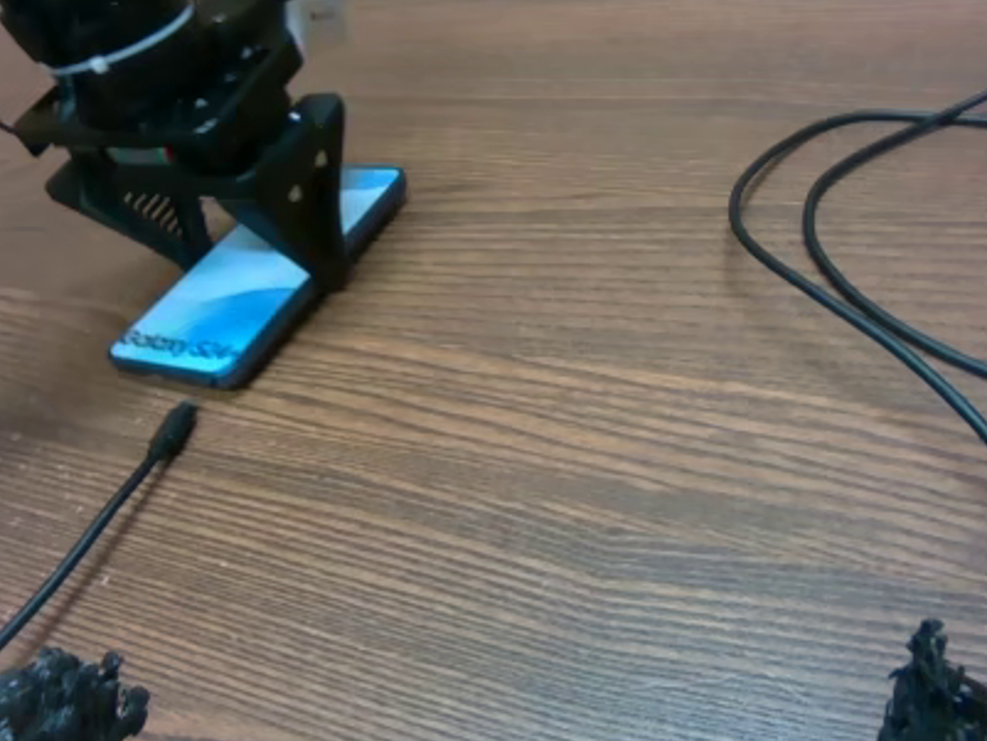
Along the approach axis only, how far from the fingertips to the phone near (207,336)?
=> roughly 250 mm
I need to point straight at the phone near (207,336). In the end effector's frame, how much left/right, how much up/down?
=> 129 mm to the left and 44 mm down
